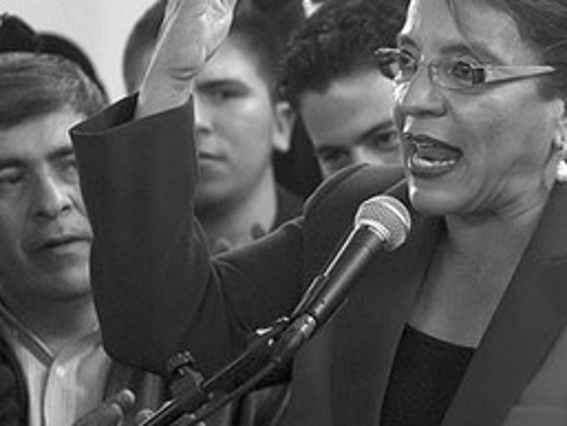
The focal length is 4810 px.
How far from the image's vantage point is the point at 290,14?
7630 mm

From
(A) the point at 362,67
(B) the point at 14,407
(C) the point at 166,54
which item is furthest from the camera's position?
(A) the point at 362,67

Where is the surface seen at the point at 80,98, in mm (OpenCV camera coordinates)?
(-270, -153, 6413)

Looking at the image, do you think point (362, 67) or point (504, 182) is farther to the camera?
point (362, 67)

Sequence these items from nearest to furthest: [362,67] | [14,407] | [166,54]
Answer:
[166,54] → [14,407] → [362,67]

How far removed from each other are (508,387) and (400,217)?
0.31 meters

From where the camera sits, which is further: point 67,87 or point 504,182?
point 67,87

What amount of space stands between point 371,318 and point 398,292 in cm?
5

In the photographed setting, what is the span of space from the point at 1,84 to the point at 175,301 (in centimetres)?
180

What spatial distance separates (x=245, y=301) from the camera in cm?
486

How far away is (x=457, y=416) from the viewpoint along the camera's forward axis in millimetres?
4455

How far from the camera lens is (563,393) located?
445cm

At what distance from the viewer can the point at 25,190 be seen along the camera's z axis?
20.6 ft

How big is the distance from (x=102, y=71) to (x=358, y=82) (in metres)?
4.43

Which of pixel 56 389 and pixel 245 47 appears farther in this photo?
pixel 245 47

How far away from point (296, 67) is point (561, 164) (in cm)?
214

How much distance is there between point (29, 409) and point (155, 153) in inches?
59.0

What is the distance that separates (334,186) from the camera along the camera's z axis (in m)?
4.96

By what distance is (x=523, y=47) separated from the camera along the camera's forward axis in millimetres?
4646

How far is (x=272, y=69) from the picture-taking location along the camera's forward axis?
714cm

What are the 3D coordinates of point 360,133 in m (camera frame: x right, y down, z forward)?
(0.11, -0.11, 6.71)

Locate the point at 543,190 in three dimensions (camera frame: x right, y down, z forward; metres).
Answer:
(0.26, -0.02, 4.76)

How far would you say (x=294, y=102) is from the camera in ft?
22.8
